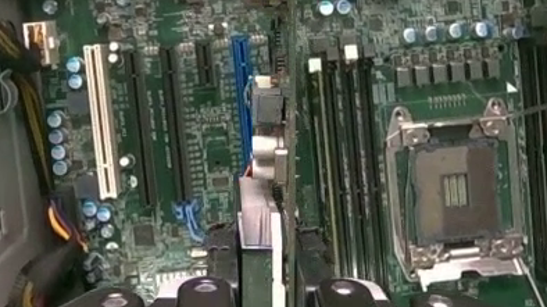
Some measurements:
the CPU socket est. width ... 3.1 inches.
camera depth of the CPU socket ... 12.4 inches.
